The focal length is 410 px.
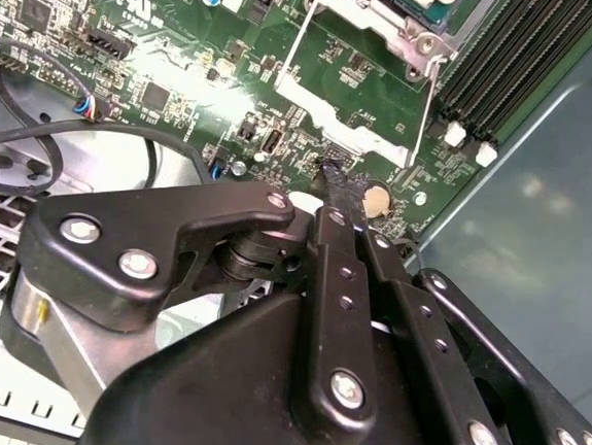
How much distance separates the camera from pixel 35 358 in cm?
7.9

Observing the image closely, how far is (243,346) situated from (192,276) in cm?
3.5

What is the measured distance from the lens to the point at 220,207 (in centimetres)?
9.9

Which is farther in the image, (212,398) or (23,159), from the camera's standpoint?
(23,159)

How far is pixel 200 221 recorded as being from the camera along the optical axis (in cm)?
9.0

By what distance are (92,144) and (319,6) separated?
14.1cm

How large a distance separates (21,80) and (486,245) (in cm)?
24.4

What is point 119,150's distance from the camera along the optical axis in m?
0.227

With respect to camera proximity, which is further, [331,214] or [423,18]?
[423,18]

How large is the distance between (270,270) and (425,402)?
0.177 feet

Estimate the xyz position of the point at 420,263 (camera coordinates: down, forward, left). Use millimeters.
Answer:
(22, 225, -69)

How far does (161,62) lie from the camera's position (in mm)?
189

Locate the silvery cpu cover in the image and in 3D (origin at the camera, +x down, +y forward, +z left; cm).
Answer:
(380, 19), at (-8.7, 17.3, -3.6)

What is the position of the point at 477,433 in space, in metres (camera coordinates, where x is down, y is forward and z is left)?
(0.034, 0.065, -0.029)

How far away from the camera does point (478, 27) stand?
17.8 centimetres

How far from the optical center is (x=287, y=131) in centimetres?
20.7

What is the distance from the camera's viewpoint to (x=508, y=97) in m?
0.195

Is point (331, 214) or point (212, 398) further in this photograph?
point (331, 214)
